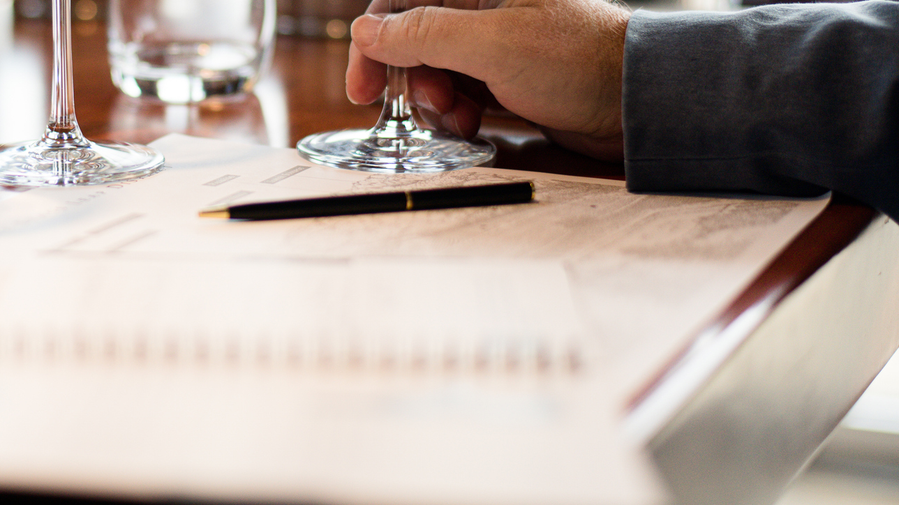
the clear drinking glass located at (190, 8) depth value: 107.0 cm
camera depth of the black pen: 78.9 cm
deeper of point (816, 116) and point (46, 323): point (816, 116)
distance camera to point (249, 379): 62.9 cm
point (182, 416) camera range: 60.6 cm
